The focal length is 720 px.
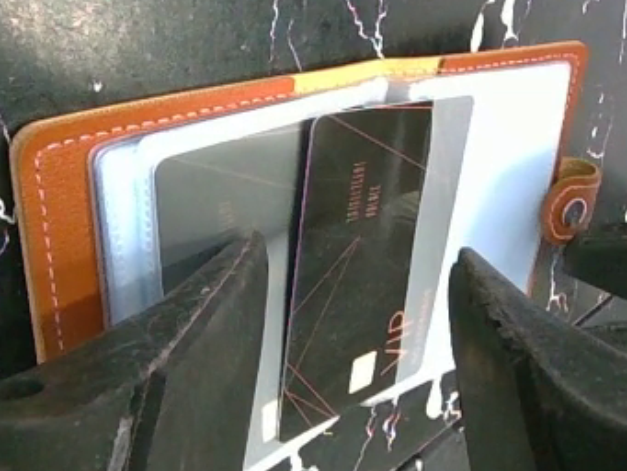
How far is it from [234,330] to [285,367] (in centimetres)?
5.6

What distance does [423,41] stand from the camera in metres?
0.176

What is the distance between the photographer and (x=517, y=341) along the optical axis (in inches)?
3.71

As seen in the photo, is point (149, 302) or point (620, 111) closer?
point (149, 302)

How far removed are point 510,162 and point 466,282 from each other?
0.089 metres

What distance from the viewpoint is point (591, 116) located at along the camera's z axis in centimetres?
26.0

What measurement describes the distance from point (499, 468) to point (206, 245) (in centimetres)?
7.2

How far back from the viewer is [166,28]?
0.127 meters

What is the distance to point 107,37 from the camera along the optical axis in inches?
4.74

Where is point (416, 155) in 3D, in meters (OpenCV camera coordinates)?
(0.025, -0.019, 0.173)

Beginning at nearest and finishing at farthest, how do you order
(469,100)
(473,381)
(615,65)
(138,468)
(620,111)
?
(138,468) → (473,381) → (469,100) → (615,65) → (620,111)

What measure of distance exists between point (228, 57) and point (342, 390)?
95 millimetres

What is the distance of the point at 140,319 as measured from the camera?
0.346ft

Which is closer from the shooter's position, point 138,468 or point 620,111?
point 138,468

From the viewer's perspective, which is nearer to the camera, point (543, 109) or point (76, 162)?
point (76, 162)

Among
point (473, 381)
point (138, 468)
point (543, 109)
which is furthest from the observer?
point (543, 109)

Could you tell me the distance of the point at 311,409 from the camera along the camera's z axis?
187 millimetres

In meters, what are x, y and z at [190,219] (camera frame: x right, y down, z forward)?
(-0.023, -0.003, 0.139)

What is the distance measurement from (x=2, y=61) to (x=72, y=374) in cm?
5.3

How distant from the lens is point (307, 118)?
0.148 meters

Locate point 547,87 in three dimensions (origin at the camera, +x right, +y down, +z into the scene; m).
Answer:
(0.067, -0.042, 0.201)

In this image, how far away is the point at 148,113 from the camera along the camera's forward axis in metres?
0.128

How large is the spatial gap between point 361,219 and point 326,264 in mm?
13
